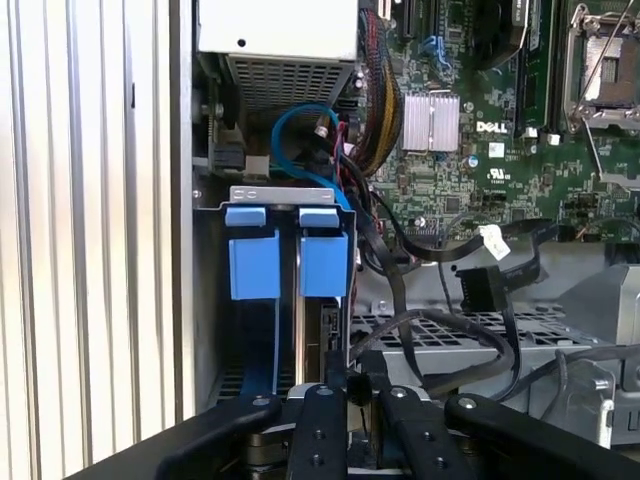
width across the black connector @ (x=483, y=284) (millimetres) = 13
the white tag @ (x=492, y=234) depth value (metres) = 0.214
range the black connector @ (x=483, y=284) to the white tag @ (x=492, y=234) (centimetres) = 10.3
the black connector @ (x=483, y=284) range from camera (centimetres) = 12.2
